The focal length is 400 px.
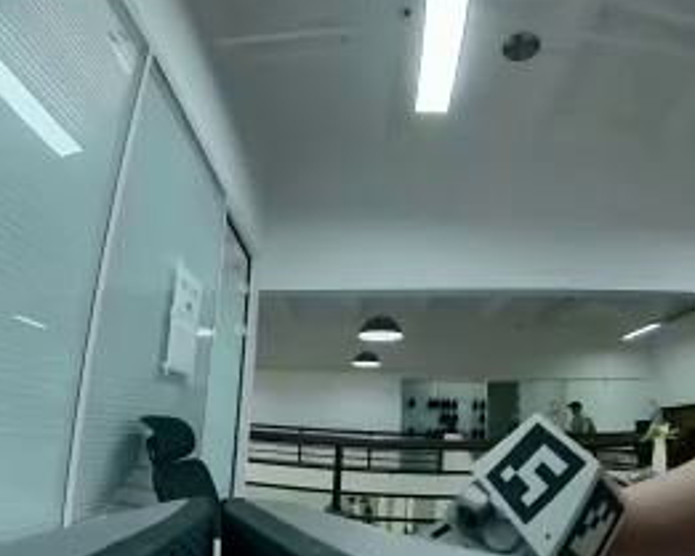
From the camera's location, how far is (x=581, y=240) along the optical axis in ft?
13.095

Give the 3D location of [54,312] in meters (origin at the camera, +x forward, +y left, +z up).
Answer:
(0.813, 0.715, -0.080)

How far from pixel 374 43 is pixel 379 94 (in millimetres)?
558

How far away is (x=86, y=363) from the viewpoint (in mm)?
928

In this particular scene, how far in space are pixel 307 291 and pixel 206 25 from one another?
231.4cm

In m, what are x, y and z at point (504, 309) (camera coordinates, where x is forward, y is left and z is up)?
(7.516, -2.861, -0.547)

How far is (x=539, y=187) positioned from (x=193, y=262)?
144.38 inches

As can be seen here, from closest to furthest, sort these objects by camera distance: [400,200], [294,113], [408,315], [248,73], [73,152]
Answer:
[73,152], [248,73], [294,113], [400,200], [408,315]

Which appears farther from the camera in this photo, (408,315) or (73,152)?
(408,315)

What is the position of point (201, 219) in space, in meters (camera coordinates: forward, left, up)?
(2.022, 0.758, 0.323)

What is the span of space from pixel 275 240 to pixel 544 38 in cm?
294.2

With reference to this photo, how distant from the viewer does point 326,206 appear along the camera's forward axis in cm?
401.0

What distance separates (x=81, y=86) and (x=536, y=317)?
794.7 cm

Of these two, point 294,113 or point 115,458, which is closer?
point 115,458

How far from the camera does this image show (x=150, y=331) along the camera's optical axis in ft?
4.563

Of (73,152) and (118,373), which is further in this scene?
(118,373)

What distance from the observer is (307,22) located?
9.103 ft

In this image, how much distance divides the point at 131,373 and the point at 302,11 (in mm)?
2743

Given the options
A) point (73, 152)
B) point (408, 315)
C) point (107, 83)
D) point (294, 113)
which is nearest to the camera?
point (73, 152)

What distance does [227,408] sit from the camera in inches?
106.57

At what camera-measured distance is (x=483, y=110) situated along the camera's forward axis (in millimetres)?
3927

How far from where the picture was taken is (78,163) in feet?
3.034

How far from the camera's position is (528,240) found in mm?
3962
